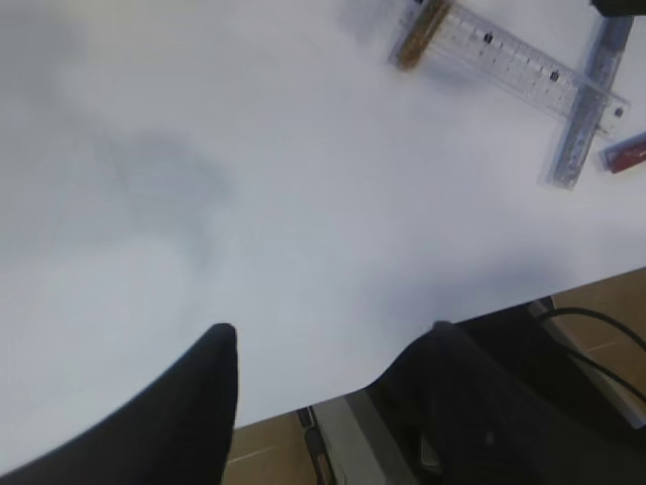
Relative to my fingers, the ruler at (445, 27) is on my right.
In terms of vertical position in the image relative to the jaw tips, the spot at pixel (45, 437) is further down.
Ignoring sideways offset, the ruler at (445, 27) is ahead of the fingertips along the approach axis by 243 millimetres.
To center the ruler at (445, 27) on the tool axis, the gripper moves 74 millimetres right and 76 millimetres up.
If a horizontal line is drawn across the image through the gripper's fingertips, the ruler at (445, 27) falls above it.
